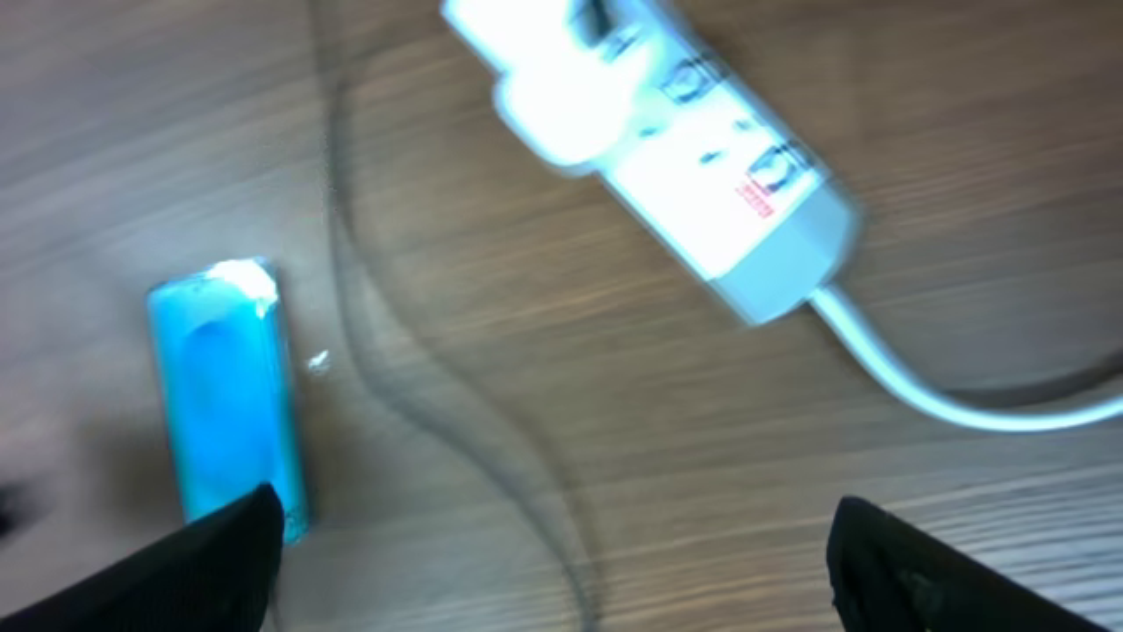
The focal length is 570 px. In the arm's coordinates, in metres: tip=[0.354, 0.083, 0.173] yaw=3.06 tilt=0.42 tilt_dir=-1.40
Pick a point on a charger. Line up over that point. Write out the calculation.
Charger: pixel (629, 107)
Going straight down, the gripper lands at: (599, 377)
Offset right in the image ≈ 0.013 m
Offset up in the image ≈ 0.111 m
Image right, in the arm's axes = (cos(yaw), sin(yaw)) = (cos(3.06), sin(3.06)) = (-0.997, 0.082)
Image up, in the arm's axes = (-sin(yaw), cos(yaw)) = (-0.082, -0.997)
Move = offset right · image right + offset up · image up = 0.013 · (-0.997, 0.082) + 0.111 · (-0.082, -0.997) = (-0.022, -0.110) m
Goal = tip + move = (0.354, 0.083) + (-0.022, -0.110) = (0.332, -0.027) m
Length of the move = √((-0.022)² + (-0.110)²) = 0.112 m
Lined up before the move (within 0.02 m)? 0.112 ≥ 0.02, so no
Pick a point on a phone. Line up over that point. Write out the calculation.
Phone: pixel (216, 316)
Going straight down, the gripper lands at: (599, 377)
Offset right in the image ≈ -0.199 m
Offset up in the image ≈ 0.028 m
Image right, in the arm's axes = (cos(yaw), sin(yaw)) = (cos(3.06), sin(3.06)) = (-0.997, 0.082)
Image up, in the arm's axes = (-sin(yaw), cos(yaw)) = (-0.082, -0.997)
Move = offset right · image right + offset up · image up = -0.199 · (-0.997, 0.082) + 0.028 · (-0.082, -0.997) = (0.196, -0.044) m
Goal = tip + move = (0.354, 0.083) + (0.196, -0.044) = (0.550, 0.039) m
Length of the move = √(0.196² + (-0.044)²) = 0.201 m
Lined up before the move (within 0.02 m)? 0.201 ≥ 0.02, so no
